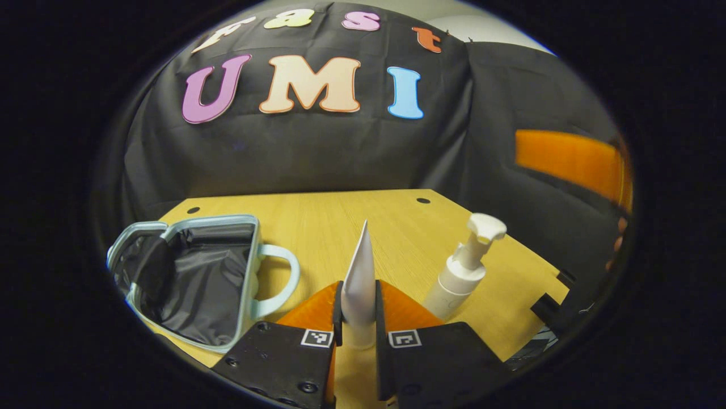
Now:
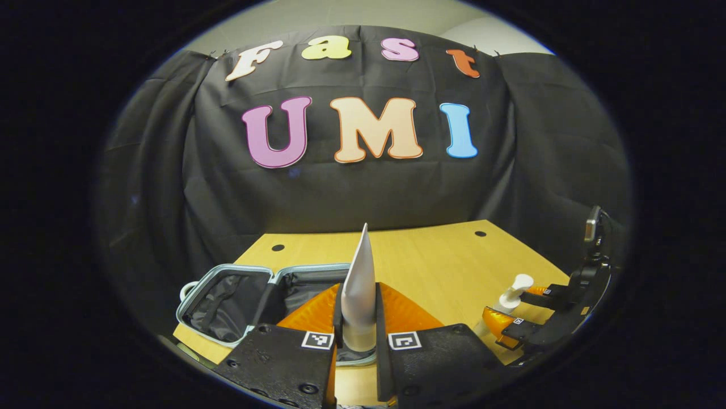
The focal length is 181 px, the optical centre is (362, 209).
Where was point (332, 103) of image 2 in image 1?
[271, 60]
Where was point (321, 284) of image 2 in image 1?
[220, 245]
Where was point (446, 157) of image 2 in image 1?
[386, 115]
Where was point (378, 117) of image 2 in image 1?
[315, 72]
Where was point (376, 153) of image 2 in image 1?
[306, 104]
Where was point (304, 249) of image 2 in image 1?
[218, 210]
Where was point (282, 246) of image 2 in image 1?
[198, 209]
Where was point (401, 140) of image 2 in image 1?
[337, 93]
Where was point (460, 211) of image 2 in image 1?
[399, 176]
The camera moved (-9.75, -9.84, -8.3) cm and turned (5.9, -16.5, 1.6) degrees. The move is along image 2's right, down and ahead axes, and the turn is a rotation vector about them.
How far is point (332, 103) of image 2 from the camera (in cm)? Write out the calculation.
In image 1: (271, 60)
Lens distortion: too large to triangulate
Depth ≈ 56.1 cm
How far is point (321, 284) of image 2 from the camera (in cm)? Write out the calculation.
In image 1: (220, 245)
Lens distortion: too large to triangulate
Depth ≈ 41.9 cm
